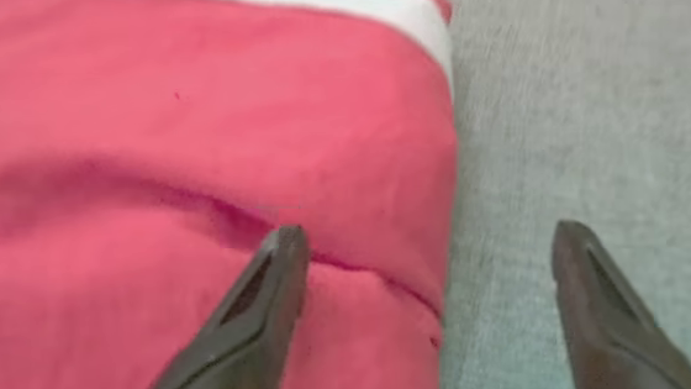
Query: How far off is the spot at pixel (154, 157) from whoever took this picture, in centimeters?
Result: Depth: 13.9 cm.
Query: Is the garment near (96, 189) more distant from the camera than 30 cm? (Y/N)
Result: N
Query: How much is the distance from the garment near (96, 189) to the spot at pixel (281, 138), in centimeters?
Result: About 4.1 cm, straight-line.
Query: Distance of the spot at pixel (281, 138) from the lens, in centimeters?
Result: 14.1 cm or so.
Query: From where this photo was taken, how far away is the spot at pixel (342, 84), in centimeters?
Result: About 15.2 cm from the camera.
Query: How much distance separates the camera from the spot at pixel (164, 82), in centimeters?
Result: Roughly 15.8 cm from the viewpoint.
